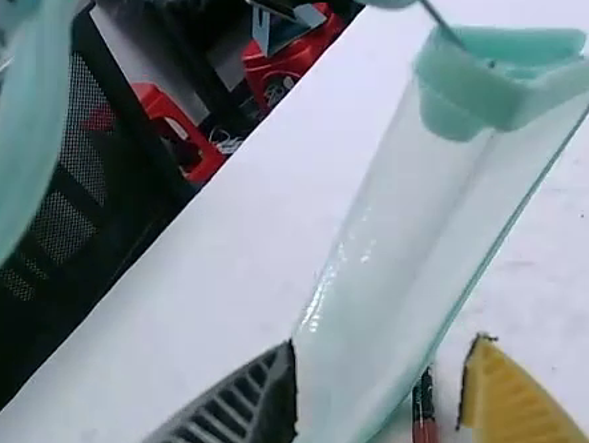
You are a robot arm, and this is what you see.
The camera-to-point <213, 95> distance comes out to 230.4 cm.
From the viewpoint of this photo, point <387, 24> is 66.3 cm away.
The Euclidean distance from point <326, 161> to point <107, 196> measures 32.3 cm.
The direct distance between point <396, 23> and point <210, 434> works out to 61.2 cm.
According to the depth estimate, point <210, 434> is 10.1 cm from the camera.
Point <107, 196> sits 72.5 cm from the camera.
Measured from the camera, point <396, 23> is 64.8 cm away.
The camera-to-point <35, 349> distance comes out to 68.2 cm.
